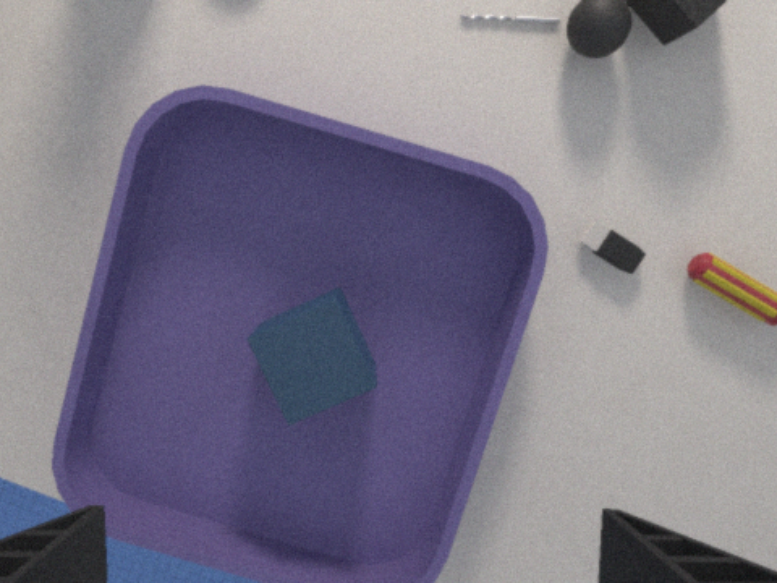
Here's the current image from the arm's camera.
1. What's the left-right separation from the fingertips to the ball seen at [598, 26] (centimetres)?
Right 13.9 centimetres
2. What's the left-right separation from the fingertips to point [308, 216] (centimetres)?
Left 2.9 centimetres
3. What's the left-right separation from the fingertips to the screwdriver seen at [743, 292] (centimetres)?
Right 24.0 centimetres
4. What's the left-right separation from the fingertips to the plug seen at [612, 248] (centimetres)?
Right 16.3 centimetres
